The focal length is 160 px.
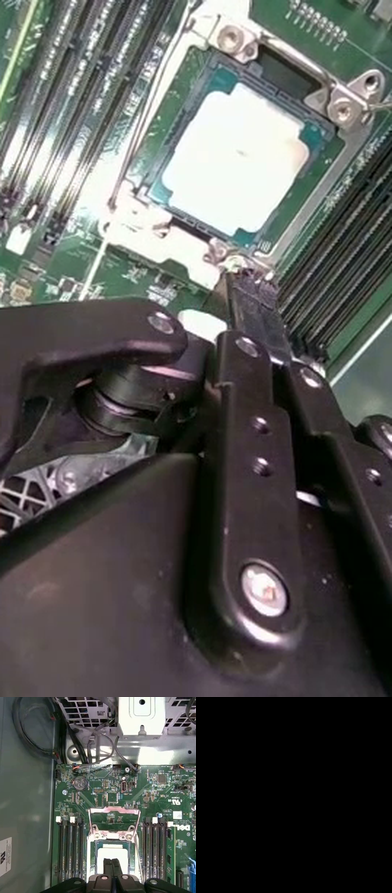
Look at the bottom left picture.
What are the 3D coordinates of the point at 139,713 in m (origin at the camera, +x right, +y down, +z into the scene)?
(0.043, -0.085, 0.166)

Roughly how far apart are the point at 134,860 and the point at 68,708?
22.9 cm

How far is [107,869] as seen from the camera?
124 millimetres

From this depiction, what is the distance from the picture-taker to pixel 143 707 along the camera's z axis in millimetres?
166

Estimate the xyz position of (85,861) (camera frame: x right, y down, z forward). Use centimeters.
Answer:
(-1.8, 9.8, 23.7)

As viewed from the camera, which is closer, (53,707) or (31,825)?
(31,825)

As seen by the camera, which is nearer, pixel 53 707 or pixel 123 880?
pixel 123 880

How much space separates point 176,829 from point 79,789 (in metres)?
0.155

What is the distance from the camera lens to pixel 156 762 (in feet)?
0.841

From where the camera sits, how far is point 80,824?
0.760ft

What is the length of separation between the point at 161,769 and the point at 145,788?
0.038 m

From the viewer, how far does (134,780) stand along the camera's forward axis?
0.243 meters

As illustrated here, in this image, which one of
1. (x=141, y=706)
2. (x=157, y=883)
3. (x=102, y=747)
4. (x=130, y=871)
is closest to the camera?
(x=157, y=883)

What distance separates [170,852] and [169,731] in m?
0.186

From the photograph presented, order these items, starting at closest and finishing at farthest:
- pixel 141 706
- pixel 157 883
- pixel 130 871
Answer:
pixel 157 883 → pixel 141 706 → pixel 130 871

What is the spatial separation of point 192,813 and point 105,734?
18.2cm

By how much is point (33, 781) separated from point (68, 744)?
110mm

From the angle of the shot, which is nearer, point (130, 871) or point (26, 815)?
point (26, 815)

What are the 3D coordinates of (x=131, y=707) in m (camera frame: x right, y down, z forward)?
(0.035, -0.091, 0.167)

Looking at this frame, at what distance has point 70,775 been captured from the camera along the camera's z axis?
0.251 meters

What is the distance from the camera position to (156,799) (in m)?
0.238

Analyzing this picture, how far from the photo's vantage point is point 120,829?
0.783ft

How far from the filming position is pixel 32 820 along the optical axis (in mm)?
190
